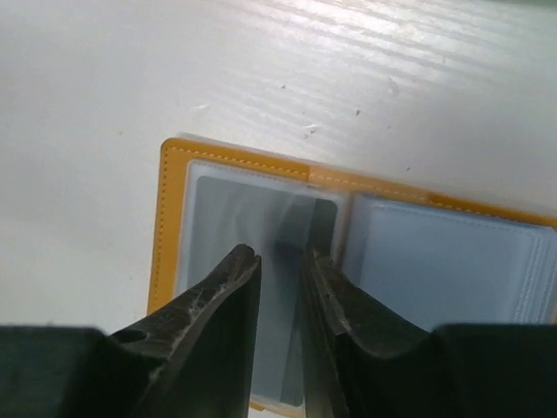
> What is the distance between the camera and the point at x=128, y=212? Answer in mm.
190 millimetres
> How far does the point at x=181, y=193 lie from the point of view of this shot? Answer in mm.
179 millimetres
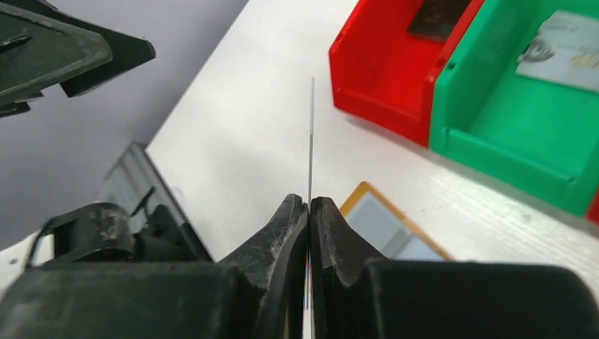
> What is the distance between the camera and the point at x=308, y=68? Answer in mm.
478 millimetres
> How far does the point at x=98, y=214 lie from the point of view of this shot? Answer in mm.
411 millimetres
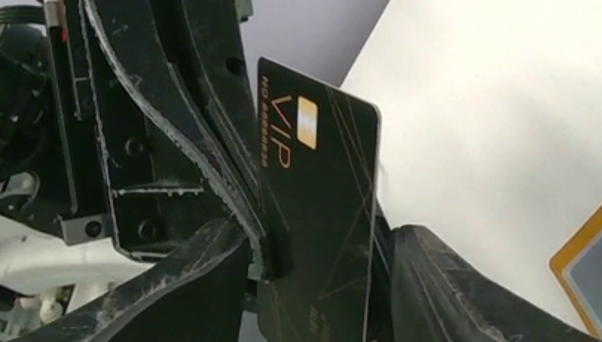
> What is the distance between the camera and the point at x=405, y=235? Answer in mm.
131 millimetres
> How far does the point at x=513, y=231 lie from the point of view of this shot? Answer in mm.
373 millimetres
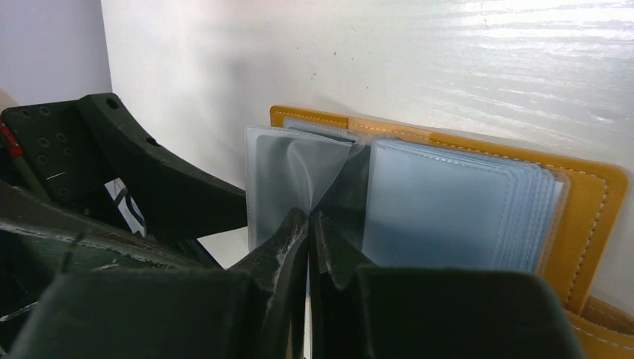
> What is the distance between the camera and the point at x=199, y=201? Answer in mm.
183 millimetres
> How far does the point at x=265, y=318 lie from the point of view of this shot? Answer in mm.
45 millimetres
